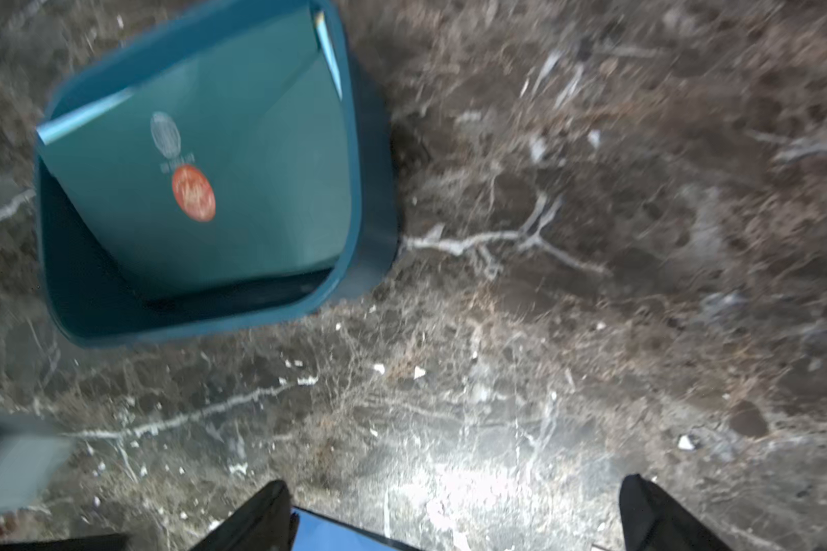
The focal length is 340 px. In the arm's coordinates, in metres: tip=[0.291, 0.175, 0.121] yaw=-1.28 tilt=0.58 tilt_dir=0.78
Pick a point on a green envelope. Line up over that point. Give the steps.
Green envelope: at (200, 167)
Where the gripper would land: (514, 398)
Offset right in the image ≈ -0.171 m
Offset up in the image ≈ 0.123 m
Image right, in the arm's axes = (cos(yaw), sin(yaw)) = (cos(-1.28), sin(-1.28)) = (0.287, -0.958)
Image up, in the arm's axes = (-sin(yaw), cos(yaw)) = (0.958, 0.287)
Move = offset right · image right + offset up · image up = -0.171 · (0.287, -0.958) + 0.123 · (0.958, 0.287) = (0.069, 0.199) m
Goal = tip + move = (0.291, 0.175) + (0.069, 0.199) = (0.360, 0.374) m
Distance to move = √(0.069² + 0.199²) = 0.211 m
Lined up before the move (within 0.02 m)? 0.211 ≥ 0.02, so no
